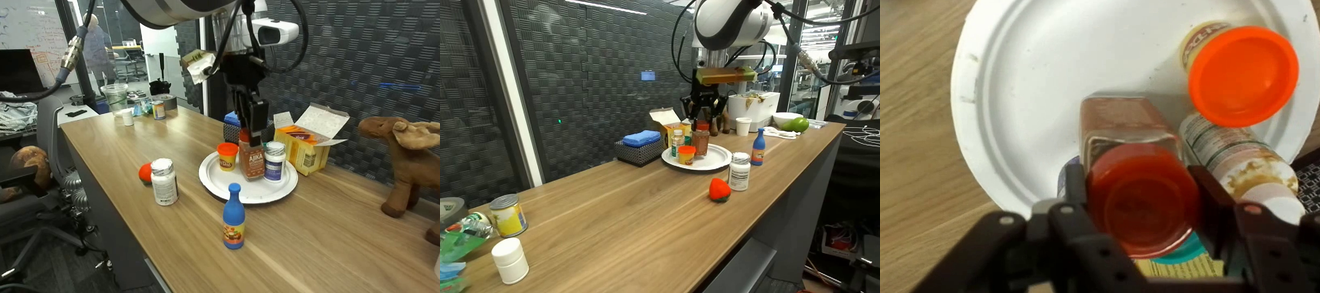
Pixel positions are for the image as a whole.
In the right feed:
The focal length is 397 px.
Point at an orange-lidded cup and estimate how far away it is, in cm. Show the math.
Pixel: (1240, 76)
Edges: (1186, 71), (1297, 81)
Apparent size = √((1297 − 1186)² + (81 − 71)²) = 111 px
Real size ≈ 5.3 cm
Depth = focal length × real size / apparent size = 397 × 5.3 / 111 = 19.0 cm
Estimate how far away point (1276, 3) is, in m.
0.209
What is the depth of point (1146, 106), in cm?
20.6
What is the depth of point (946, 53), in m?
0.244
